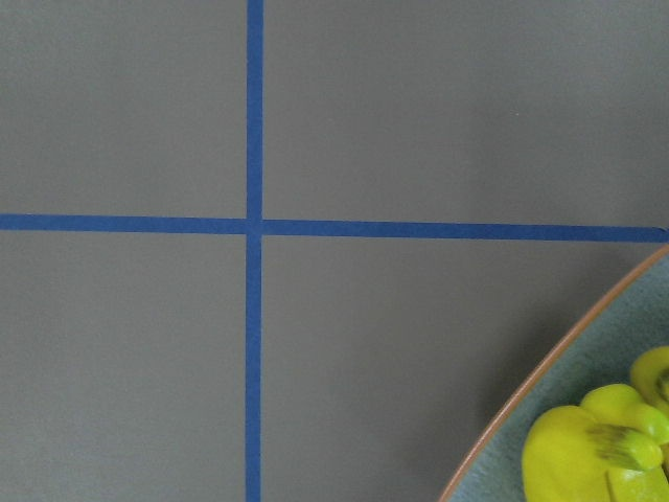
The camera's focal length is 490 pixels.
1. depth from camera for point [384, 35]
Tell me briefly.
In camera coordinates, point [384, 35] has a depth of 30.3 centimeters.
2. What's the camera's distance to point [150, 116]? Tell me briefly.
The camera depth at point [150, 116] is 30.2 centimeters.
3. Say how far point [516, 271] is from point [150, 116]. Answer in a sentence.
The real-world distance between point [516, 271] and point [150, 116] is approximately 25.3 centimeters.
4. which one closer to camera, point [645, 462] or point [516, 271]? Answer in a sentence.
Of the two, point [645, 462] and point [516, 271], the one nearest the camera is point [645, 462].
